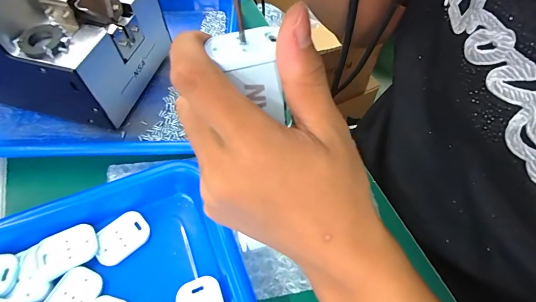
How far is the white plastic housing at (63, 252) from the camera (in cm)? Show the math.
Endpoints: (36, 272), (96, 238)
Physical span ≈ 5.0 cm
Apparent span = √((96 - 36)² + (272 - 238)²) = 69 px
Focal length ≈ 310 px
Depth = focal length · physical span / apparent span = 310 · 5.0 / 69 = 22.5 cm
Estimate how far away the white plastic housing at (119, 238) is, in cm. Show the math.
Endpoints: (95, 256), (145, 219)
Physical span ≈ 4.7 cm
Apparent span = √((145 - 95)² + (256 - 219)²) = 62 px
Depth = focal length · physical span / apparent span = 310 · 4.7 / 62 = 23.5 cm
